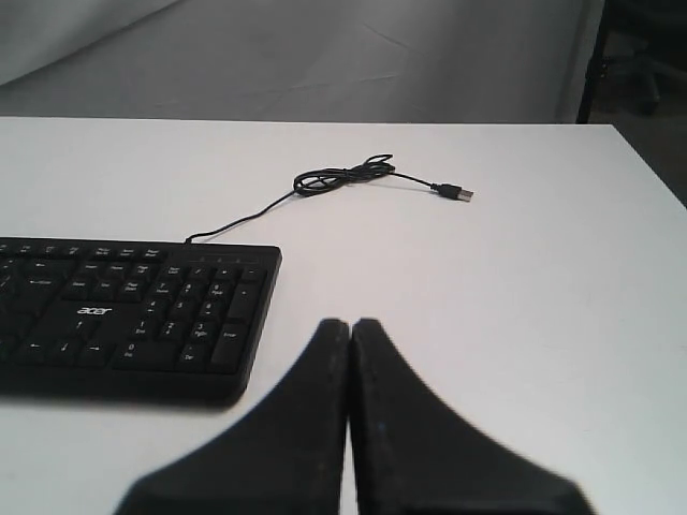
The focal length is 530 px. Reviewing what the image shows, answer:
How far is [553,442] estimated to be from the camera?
29.3 cm

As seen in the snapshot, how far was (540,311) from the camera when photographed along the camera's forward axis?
0.38 meters

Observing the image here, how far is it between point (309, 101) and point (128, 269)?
813 millimetres

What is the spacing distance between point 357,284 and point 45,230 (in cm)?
28.2

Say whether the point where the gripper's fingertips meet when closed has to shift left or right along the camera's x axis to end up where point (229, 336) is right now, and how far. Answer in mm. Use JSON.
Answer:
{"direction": "left", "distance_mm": 72}

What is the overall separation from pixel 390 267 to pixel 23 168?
0.41 metres

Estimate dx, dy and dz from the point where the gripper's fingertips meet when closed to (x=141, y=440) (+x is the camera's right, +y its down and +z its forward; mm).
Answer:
(-112, 78, 173)

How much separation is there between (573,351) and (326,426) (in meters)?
0.32

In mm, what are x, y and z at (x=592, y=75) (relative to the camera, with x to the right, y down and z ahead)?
(477, -308, 1022)

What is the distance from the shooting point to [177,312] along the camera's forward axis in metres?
0.34

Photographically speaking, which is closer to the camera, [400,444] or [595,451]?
[400,444]

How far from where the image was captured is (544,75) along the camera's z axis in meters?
1.05

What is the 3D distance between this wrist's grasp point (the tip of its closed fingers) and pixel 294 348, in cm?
23.6

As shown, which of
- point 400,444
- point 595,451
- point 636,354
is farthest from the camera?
point 636,354

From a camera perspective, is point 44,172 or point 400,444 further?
point 44,172

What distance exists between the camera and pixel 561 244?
0.45m

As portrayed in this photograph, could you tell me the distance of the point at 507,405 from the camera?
31.3 centimetres

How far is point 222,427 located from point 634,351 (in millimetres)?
264

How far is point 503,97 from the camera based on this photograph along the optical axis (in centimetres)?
107.9

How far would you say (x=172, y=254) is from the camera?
15.48 inches

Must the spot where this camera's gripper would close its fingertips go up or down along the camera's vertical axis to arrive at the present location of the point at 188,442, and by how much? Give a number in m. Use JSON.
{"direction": "down", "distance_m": 0.079}

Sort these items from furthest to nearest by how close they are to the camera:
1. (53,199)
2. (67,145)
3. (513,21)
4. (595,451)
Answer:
(513,21)
(67,145)
(53,199)
(595,451)

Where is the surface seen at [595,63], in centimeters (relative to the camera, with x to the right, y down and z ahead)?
(47.8, -32.7, 101.1)

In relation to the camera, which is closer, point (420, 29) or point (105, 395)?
point (105, 395)

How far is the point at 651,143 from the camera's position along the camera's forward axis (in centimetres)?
235.5

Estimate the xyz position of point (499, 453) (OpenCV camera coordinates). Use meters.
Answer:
(0.019, 0.026, 0.065)

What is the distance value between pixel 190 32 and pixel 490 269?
889 mm
